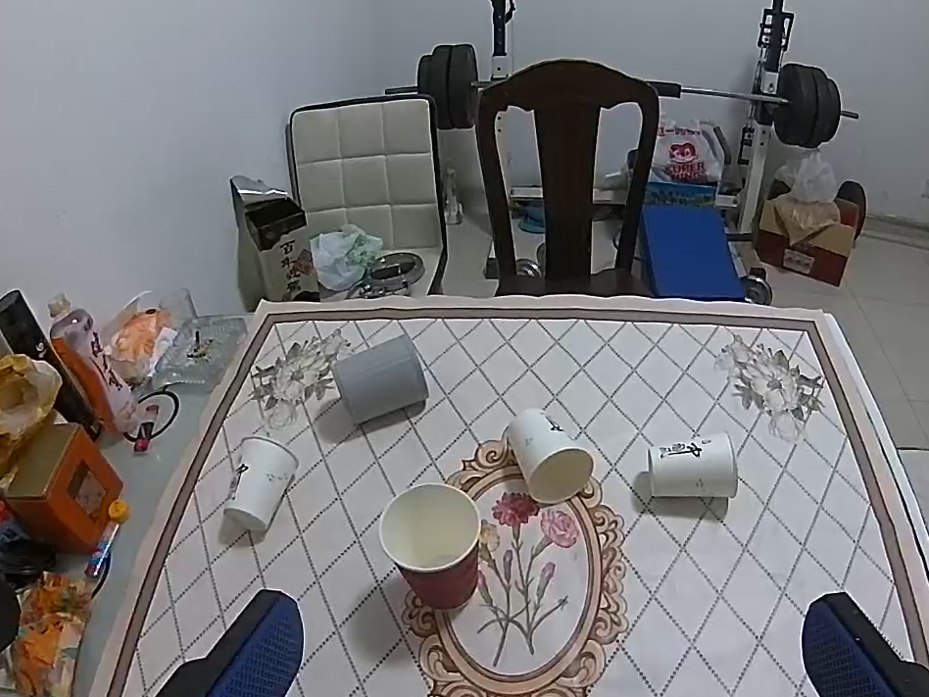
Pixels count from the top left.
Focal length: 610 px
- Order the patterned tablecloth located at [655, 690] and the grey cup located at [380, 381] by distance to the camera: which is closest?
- The patterned tablecloth
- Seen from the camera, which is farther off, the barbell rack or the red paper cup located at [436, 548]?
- The barbell rack
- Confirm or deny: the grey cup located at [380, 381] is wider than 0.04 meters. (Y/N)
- Y
